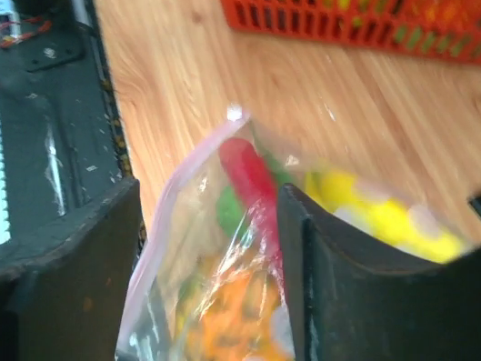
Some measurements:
Q1. how far r the fingers from the toy food seen at column 405, row 226
Use cm.
A1. 17.6 cm from the fingertips.

